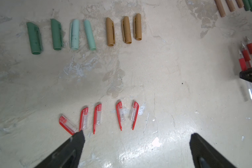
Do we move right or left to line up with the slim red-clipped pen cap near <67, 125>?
With respect to the fingers, the slim red-clipped pen cap near <67, 125> is located on the left.

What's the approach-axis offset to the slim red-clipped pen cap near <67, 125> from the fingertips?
Along the tool axis, the slim red-clipped pen cap near <67, 125> sits beyond the tool tip by 86 mm.

